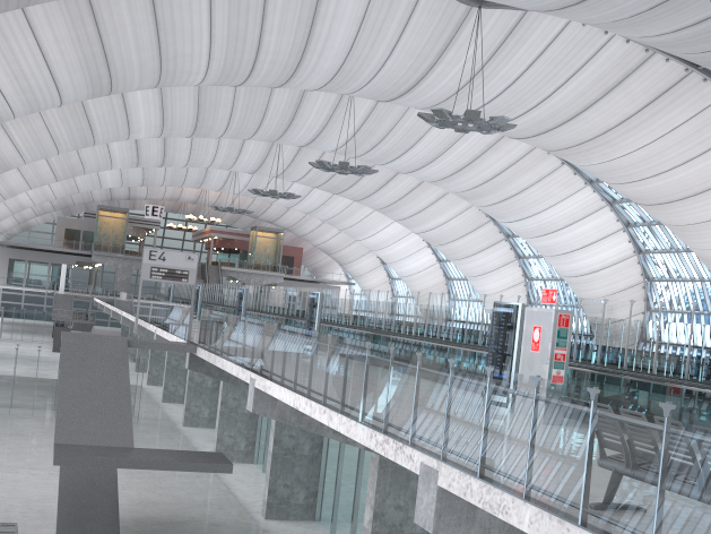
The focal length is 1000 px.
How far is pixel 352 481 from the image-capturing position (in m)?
27.5

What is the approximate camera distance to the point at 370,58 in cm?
4429

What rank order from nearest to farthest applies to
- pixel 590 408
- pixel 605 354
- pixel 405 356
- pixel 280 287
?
1. pixel 590 408
2. pixel 405 356
3. pixel 605 354
4. pixel 280 287

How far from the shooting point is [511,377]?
889 cm

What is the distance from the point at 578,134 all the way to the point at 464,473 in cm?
4156

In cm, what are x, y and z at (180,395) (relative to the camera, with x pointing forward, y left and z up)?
(5909, 1021, -752)

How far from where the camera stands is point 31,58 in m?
39.7

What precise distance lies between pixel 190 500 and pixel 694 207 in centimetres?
3209

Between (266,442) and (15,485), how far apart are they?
997 centimetres

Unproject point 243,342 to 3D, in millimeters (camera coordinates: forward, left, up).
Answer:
(21466, 2369, -1605)

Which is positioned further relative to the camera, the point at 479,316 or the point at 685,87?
the point at 685,87

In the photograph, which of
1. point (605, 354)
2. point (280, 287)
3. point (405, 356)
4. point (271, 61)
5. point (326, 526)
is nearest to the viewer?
point (405, 356)

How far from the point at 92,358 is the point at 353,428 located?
14.4m

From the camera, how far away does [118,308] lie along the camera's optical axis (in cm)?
6190

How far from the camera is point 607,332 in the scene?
1916 cm

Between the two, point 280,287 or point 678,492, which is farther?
point 280,287

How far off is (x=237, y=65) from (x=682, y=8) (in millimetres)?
20136

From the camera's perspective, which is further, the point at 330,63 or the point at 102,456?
the point at 330,63

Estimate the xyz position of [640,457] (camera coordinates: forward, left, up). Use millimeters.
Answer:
(6795, -1976, -1321)

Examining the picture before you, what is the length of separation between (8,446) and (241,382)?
513 inches

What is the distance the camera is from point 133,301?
167 ft

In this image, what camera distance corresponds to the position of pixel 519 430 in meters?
8.62

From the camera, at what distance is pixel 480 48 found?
43.5m
